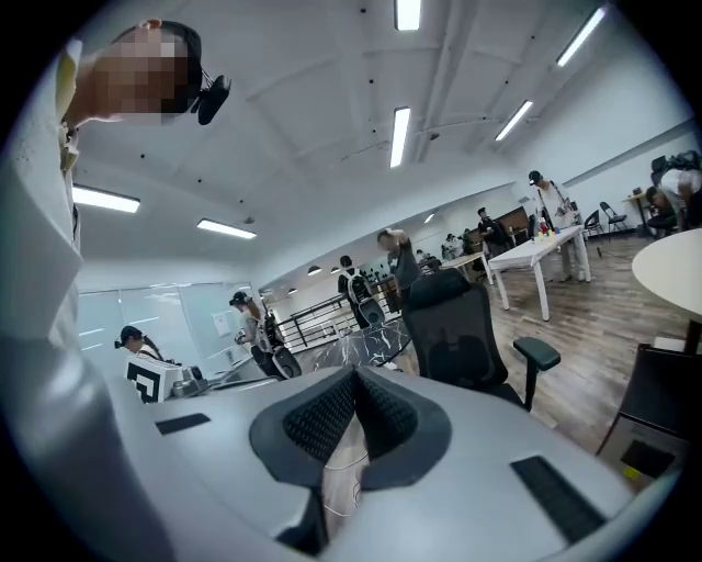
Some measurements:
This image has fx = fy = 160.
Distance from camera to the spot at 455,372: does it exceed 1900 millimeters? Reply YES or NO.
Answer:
NO
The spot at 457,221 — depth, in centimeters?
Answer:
481.1
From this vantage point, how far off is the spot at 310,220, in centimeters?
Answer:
434.4
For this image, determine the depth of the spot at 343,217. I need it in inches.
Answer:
166.6
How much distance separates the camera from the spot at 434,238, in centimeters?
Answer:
535.4
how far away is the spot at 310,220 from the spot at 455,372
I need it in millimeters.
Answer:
4573
